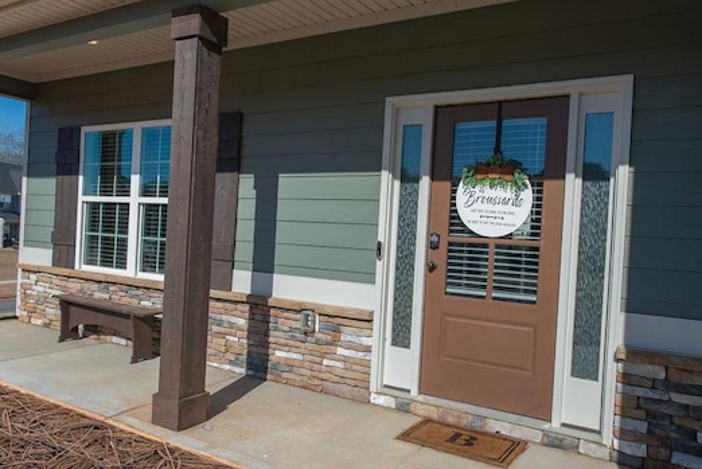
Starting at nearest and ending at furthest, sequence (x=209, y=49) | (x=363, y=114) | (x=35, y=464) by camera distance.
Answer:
(x=35, y=464)
(x=209, y=49)
(x=363, y=114)

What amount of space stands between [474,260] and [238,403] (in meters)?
1.72

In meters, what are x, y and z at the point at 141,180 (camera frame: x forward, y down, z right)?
(5.12, -0.48, -1.87)

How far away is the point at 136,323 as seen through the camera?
14.7ft

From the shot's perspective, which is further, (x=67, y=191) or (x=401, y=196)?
(x=67, y=191)

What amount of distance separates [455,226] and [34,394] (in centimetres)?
285

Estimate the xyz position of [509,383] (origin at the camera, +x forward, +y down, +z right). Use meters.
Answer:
(3.34, 0.86, 0.91)

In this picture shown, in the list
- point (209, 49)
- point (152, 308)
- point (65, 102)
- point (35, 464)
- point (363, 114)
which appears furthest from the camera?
point (65, 102)

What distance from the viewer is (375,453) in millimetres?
2947

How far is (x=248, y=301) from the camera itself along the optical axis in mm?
4266

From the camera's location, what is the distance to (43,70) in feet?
17.9

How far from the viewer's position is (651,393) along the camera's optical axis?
115 inches

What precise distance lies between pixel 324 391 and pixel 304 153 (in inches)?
65.9

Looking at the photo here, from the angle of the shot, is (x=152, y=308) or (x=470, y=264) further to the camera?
(x=152, y=308)

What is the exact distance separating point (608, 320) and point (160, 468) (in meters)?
2.38

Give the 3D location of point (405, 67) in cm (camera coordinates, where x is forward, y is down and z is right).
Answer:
(371, -107, 35)

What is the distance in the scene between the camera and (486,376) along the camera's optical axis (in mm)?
3414

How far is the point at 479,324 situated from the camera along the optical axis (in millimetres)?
3451

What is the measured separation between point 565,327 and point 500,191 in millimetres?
852

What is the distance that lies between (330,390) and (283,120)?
1.96 meters

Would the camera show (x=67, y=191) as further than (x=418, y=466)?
Yes

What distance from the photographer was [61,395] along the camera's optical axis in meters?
3.58

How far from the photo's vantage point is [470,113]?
3.55 m
